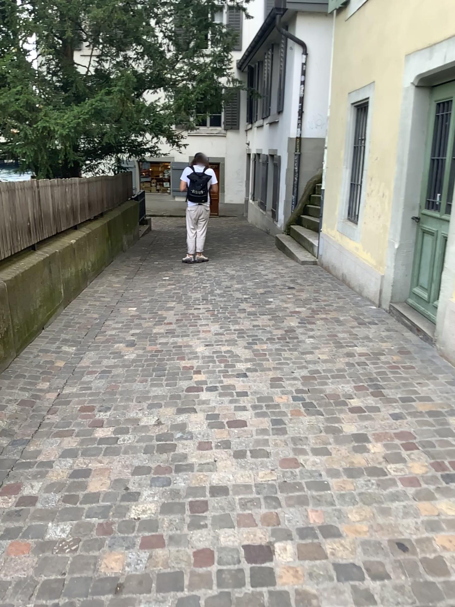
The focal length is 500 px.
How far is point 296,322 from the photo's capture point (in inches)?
186

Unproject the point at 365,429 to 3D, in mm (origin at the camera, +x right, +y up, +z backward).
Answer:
(753, -720, -2736)

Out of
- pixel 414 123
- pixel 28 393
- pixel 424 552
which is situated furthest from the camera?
pixel 414 123

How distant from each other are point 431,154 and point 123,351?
3.17 meters

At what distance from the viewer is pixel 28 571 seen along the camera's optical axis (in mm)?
1794

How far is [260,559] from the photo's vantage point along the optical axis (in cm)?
183

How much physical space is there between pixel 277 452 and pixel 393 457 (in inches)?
22.3

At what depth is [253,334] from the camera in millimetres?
4453

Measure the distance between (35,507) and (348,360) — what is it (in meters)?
2.38

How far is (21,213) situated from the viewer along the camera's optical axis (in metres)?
4.42

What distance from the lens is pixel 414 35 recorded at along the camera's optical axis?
4293 mm

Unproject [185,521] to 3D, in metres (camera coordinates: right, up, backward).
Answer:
(-0.17, -0.91, -2.04)

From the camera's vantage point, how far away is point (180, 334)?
455 centimetres

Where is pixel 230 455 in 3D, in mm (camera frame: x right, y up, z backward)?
(17, -795, -2525)

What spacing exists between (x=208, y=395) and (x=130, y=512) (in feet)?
3.90

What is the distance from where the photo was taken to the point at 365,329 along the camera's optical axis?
443cm

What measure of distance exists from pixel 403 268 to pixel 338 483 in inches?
118

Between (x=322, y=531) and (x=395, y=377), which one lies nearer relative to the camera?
(x=322, y=531)

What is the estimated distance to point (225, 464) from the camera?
244 cm

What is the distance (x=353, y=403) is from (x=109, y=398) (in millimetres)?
1537

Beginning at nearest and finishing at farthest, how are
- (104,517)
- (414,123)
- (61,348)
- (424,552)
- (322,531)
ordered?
(424,552) → (322,531) → (104,517) → (61,348) → (414,123)

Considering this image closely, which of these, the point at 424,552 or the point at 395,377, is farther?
the point at 395,377

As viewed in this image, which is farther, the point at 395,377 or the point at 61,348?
the point at 61,348
